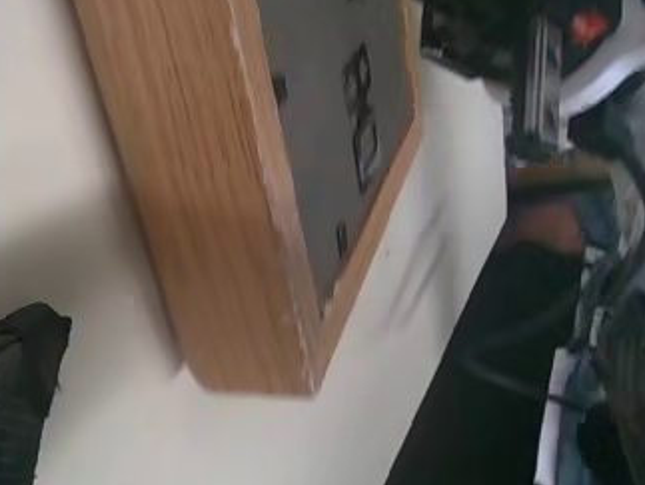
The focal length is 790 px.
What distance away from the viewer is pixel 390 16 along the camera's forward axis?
0.647ft

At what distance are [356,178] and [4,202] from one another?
0.080m

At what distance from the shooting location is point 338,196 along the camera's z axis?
152mm

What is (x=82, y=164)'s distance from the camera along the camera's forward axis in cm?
12.0

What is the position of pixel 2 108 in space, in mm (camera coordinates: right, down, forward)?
(-43, -18, 103)

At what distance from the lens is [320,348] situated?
0.139 meters

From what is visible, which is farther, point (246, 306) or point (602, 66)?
point (602, 66)

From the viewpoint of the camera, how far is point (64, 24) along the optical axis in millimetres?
114

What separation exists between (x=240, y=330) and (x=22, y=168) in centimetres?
4.4

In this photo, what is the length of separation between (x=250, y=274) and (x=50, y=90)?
0.040 m

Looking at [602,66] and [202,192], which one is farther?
[602,66]

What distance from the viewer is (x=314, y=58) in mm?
137

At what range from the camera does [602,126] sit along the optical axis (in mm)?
286

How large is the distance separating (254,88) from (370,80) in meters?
0.072

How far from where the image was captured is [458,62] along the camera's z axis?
0.876 feet

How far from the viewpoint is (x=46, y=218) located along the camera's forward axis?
112 mm

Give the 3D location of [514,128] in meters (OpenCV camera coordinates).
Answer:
(0.056, -0.033, 0.237)

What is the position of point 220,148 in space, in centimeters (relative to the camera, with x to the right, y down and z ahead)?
(-1.5, -1.3, 11.3)

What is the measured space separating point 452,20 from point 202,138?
162 millimetres

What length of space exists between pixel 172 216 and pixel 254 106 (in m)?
0.023

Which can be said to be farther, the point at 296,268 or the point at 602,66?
the point at 602,66
